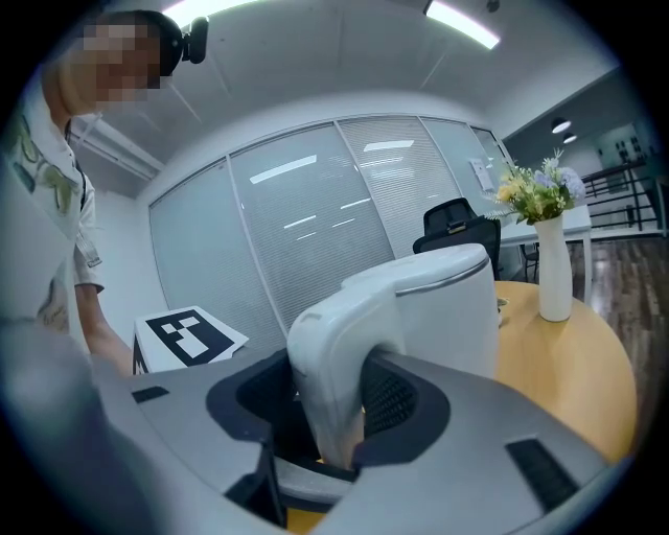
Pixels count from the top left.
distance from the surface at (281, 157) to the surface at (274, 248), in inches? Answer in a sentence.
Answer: I'd say 32.3 in.
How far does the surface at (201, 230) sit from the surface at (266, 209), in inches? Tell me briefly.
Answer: Close to 24.6 in.
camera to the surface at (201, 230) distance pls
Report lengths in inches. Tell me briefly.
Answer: Around 44.0 in.
